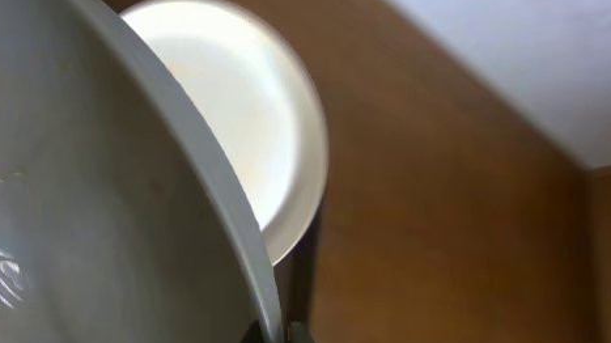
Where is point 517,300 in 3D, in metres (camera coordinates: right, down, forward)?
(0.280, 0.171, 0.573)

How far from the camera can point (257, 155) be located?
0.325m

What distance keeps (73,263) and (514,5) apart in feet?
1.750

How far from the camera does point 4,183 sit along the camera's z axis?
14.3 cm

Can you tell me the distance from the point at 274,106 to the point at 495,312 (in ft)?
1.293

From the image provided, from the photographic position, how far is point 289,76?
327 millimetres

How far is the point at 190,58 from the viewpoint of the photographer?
11.51 inches

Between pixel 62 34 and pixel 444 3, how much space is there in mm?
487

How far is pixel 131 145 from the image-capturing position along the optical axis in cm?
12.0

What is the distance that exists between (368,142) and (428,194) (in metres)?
0.106

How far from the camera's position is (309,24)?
41.1 cm

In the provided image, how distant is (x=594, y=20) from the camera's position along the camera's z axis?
0.515m

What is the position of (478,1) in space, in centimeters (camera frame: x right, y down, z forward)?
(19.8, -19.5, 50.8)

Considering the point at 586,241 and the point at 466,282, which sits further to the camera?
the point at 586,241

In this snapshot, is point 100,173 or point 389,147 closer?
point 100,173

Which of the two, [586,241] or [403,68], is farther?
[586,241]

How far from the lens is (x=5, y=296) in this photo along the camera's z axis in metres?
0.152
